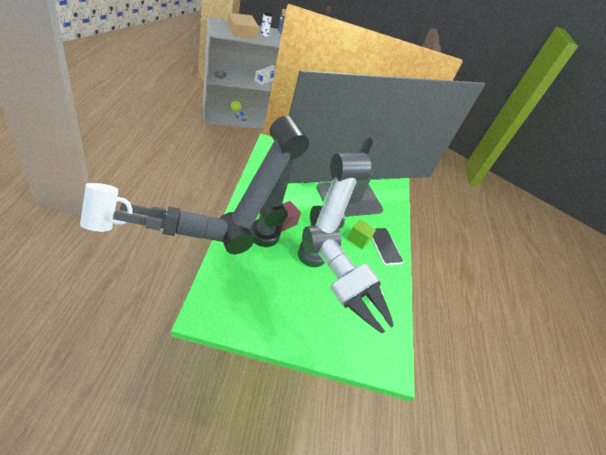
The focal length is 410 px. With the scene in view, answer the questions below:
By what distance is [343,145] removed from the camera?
126.8cm

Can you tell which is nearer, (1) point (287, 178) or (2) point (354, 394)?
(1) point (287, 178)

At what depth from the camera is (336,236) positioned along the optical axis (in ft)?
3.23

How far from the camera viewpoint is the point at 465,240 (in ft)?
8.89

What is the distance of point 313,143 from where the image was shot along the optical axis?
1224 millimetres

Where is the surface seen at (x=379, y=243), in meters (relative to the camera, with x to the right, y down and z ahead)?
(0.255, 0.052, 1.355)

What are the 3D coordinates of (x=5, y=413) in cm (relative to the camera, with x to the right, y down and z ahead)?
(-106.9, 66.7, 147.6)

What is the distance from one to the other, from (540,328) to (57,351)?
2.46m

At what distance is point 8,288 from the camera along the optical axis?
1.78 m

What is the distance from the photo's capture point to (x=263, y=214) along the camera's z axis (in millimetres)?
1149

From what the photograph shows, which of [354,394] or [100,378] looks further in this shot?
[354,394]

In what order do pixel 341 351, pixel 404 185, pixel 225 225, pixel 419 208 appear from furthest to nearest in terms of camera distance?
pixel 419 208, pixel 404 185, pixel 341 351, pixel 225 225

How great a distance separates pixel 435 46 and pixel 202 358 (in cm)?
229.5

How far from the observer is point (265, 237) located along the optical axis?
122.0 centimetres

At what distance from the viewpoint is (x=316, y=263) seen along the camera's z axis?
47.73 inches

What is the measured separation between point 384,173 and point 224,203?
1248 millimetres

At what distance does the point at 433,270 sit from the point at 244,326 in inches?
66.49
